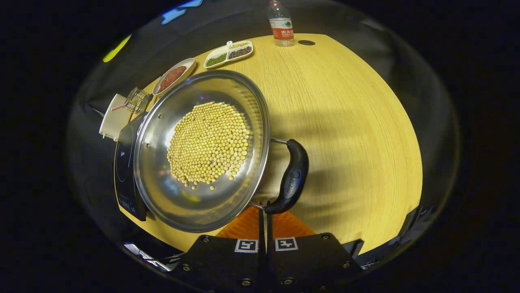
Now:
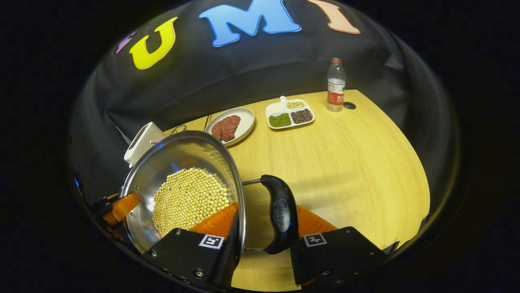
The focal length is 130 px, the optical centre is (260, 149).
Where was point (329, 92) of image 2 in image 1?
[272, 29]
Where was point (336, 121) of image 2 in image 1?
[281, 53]
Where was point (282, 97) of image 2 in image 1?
[228, 42]
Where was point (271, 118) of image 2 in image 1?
[210, 60]
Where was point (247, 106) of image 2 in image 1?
[195, 56]
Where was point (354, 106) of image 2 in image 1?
[312, 43]
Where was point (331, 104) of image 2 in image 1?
[278, 40]
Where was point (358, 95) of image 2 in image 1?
[324, 38]
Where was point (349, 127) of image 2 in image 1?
[295, 59]
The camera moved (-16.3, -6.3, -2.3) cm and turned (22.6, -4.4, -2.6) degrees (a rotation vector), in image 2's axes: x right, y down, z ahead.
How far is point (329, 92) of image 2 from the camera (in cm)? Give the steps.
In image 1: (272, 29)
Lens distortion: too large to triangulate
Estimated depth ≈ 36.1 cm
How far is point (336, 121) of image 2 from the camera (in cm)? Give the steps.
In image 1: (281, 53)
Lens distortion: too large to triangulate
Estimated depth ≈ 37.1 cm
